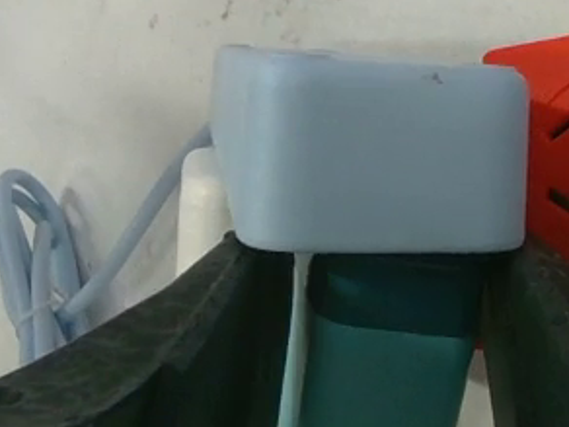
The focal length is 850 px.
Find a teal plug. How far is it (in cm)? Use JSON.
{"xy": [384, 318], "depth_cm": 12.6}
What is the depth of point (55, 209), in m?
0.389
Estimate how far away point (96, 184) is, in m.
0.402
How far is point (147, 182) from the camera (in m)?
0.369
